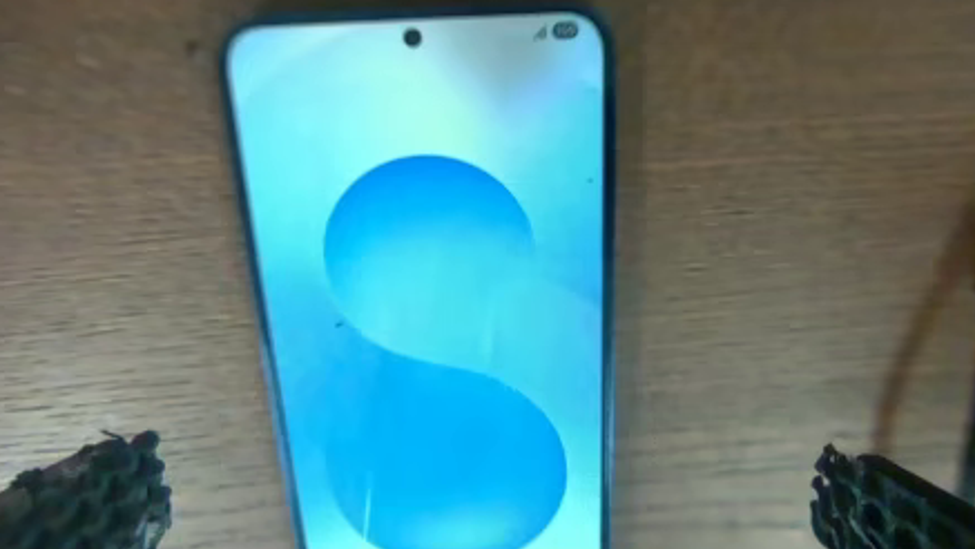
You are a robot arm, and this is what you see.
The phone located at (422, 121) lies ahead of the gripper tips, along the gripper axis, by 6.3 centimeters.
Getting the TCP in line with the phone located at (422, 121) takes 1.5 centimeters to the left and 3.0 centimeters up.
